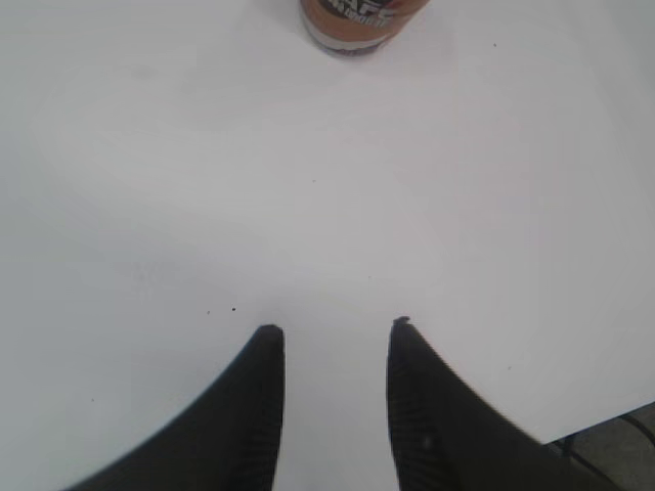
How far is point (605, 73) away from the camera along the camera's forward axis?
30.5cm

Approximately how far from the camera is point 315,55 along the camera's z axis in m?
0.267

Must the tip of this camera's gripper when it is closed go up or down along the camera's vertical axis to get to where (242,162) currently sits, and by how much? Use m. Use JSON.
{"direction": "up", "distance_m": 0.066}

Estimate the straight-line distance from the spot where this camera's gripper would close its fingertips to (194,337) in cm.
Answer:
15.6

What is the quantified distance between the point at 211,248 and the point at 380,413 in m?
0.130

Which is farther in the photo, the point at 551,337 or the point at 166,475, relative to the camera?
the point at 551,337

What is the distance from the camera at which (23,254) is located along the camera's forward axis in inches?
9.42

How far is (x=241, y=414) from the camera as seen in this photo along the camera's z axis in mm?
80

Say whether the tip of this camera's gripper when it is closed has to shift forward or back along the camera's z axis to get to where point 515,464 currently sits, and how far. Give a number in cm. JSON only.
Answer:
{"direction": "back", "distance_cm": 5.5}

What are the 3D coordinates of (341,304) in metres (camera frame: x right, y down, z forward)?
(0.007, 0.041, 0.274)

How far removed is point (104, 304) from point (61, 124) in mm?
89

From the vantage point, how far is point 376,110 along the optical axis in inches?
10.83

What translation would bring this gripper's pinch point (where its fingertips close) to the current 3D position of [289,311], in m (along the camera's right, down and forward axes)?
(-0.023, 0.012, 0.147)

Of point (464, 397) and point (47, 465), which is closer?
point (464, 397)

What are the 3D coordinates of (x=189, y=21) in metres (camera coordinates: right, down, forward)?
(-0.069, -0.103, 0.253)

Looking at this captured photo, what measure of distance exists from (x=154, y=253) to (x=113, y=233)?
0.021 m

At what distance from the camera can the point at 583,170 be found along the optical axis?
30.3cm

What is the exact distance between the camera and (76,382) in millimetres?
246

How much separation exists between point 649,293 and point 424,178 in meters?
0.165

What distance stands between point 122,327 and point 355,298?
120mm

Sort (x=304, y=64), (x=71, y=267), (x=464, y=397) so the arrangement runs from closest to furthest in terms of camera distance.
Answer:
1. (x=464, y=397)
2. (x=71, y=267)
3. (x=304, y=64)

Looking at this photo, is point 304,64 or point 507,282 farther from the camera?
point 507,282

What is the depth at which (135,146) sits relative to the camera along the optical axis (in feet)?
0.816

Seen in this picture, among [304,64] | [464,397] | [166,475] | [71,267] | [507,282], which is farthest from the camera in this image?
[507,282]

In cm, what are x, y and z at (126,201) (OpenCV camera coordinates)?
(-9.9, -1.4, 24.9)

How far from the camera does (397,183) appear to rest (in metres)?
0.279

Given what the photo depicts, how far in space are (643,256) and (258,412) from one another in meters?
0.308
